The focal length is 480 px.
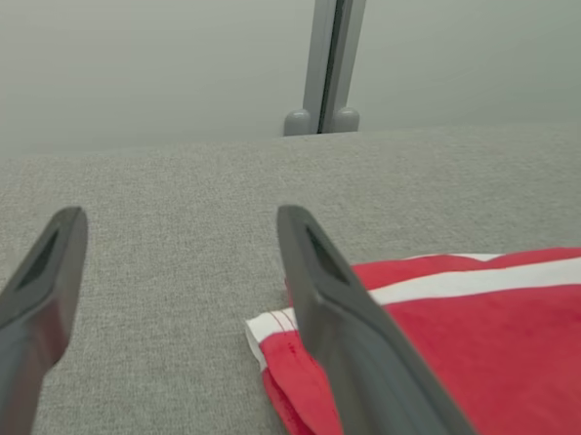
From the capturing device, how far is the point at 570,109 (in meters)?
0.861

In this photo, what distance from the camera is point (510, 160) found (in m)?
0.387

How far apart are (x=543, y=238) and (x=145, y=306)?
0.737ft

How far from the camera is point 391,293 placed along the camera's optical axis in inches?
8.73

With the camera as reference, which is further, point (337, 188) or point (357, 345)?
point (337, 188)

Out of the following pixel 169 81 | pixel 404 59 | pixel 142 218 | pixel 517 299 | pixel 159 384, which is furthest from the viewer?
pixel 404 59

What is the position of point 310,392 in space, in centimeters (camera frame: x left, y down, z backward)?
(-0.6, 6.4, -18.5)

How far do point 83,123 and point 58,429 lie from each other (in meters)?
0.573

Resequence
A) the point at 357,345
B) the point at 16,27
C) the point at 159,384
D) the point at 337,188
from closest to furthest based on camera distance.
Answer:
the point at 357,345
the point at 159,384
the point at 337,188
the point at 16,27

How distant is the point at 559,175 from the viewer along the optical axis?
371 millimetres

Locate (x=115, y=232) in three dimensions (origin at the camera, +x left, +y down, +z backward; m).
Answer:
(0.104, 0.010, -0.276)

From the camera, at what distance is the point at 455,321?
21.5 cm

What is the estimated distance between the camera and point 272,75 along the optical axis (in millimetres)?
696

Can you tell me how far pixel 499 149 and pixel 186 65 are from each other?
422 millimetres

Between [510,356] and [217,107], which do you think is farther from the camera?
[217,107]

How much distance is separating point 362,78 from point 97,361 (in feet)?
2.072

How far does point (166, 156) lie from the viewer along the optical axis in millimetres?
366

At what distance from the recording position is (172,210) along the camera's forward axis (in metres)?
0.300

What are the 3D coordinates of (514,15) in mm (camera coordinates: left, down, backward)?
(-315, -291, -733)

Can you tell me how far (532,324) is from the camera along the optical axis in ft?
0.718

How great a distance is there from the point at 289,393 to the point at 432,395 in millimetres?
125

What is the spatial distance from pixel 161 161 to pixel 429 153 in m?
0.204

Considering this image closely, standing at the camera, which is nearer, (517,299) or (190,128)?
(517,299)
